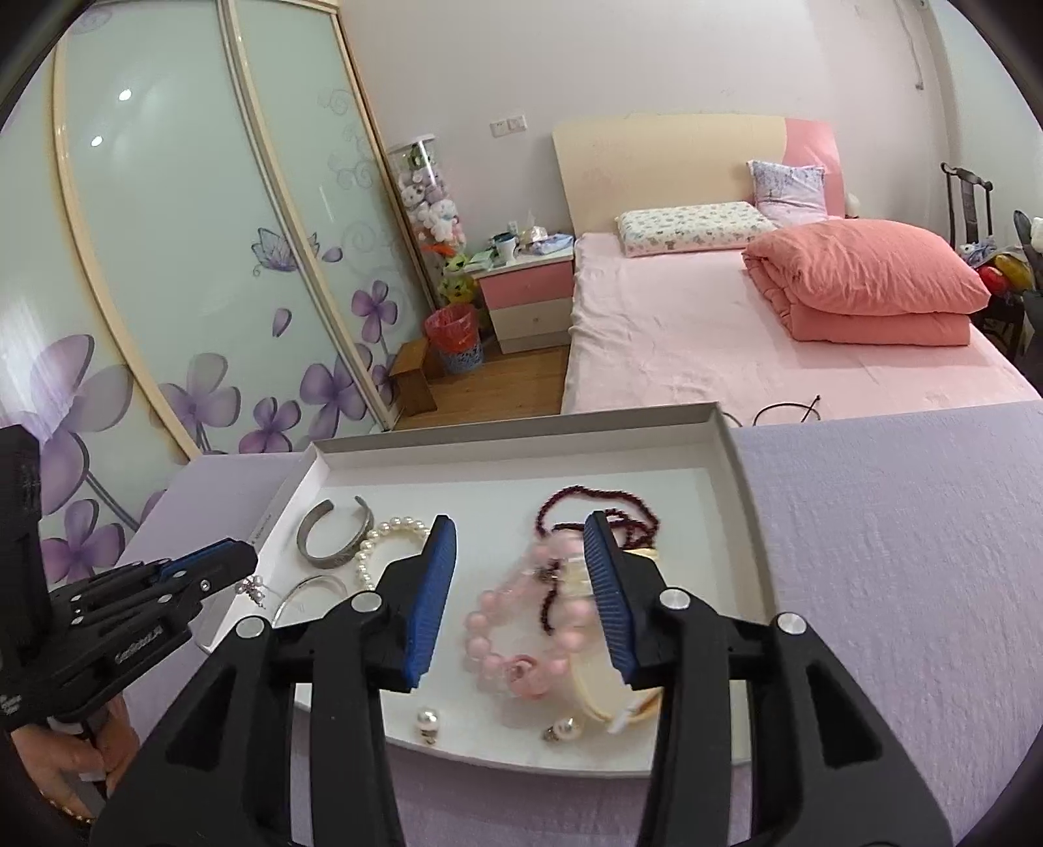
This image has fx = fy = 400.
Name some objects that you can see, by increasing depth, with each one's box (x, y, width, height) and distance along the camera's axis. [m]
pearl earring: [542, 716, 41, 27], 0.139 m
pink bead bracelet: [465, 532, 131, 168], 0.148 m
pearl earring: [416, 708, 24, 38], 0.150 m
dark red bead necklace: [535, 485, 125, 150], 0.213 m
white pearl bracelet: [351, 516, 79, 75], 0.257 m
white box: [196, 404, 578, 372], 0.279 m
white patterned pillow: [617, 201, 159, 56], 1.294 m
white patterned pillow: [748, 160, 81, 67], 1.323 m
pink nightstand: [473, 246, 101, 107], 1.805 m
red trash bin: [424, 304, 60, 70], 1.825 m

